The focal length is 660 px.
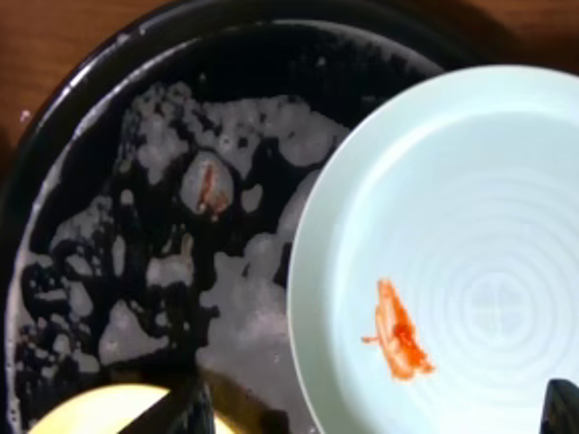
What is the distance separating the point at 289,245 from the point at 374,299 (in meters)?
0.055

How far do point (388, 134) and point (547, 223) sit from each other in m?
0.075

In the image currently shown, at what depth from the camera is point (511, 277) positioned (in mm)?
252

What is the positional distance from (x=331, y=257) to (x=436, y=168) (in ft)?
0.205

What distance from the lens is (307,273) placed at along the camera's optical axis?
29.5 centimetres

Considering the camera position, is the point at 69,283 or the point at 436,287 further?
the point at 69,283

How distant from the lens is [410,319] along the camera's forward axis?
27.8cm

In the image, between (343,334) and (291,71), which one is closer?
(343,334)

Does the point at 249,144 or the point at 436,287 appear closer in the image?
the point at 436,287

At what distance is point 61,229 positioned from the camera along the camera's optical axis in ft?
1.293

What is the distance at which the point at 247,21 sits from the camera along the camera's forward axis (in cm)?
33.3

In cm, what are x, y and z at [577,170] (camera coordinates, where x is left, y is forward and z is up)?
(-11.0, 23.7, 1.8)

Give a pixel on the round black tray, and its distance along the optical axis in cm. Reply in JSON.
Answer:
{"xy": [15, 243], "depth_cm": 40.7}

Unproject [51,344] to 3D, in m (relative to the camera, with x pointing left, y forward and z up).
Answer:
(0.133, 0.393, -0.072)

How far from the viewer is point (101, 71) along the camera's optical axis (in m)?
0.369

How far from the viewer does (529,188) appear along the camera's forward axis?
0.248 meters

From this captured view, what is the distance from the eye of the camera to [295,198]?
31.8 centimetres

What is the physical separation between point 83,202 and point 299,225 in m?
0.153

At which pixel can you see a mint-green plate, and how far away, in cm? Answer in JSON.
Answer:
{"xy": [537, 301], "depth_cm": 24.7}
